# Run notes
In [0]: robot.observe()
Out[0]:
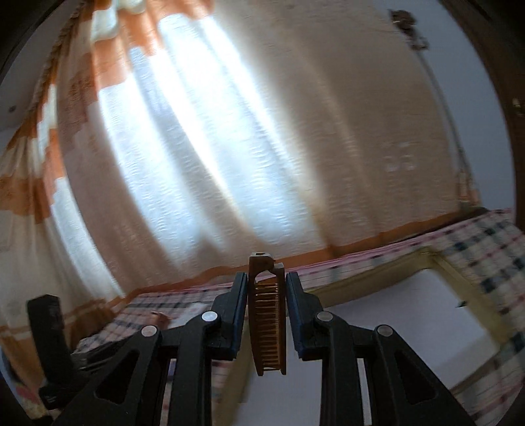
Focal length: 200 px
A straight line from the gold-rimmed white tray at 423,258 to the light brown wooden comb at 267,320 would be 26.0 cm long.
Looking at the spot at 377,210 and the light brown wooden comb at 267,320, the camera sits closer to the light brown wooden comb at 267,320.
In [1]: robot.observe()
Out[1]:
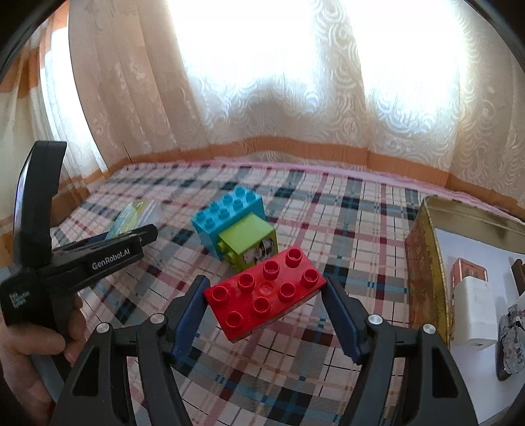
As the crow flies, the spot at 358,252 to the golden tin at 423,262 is 6.6 cm.
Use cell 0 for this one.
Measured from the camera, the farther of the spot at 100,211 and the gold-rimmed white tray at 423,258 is the spot at 100,211.
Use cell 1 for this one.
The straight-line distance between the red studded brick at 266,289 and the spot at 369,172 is 25.1 cm.
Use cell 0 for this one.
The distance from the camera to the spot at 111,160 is 44.8 cm.
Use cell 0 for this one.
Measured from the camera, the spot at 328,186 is 34.8 cm away.
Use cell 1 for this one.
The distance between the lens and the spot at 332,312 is 9.3 cm.
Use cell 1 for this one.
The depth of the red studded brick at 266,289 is 10.3 cm.
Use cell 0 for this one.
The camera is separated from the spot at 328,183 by 34.6 cm.
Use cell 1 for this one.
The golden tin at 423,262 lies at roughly 11.5 cm from the camera.
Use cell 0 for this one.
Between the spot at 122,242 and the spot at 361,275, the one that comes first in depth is the spot at 361,275.
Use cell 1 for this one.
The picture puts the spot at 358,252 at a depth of 17.2 cm.
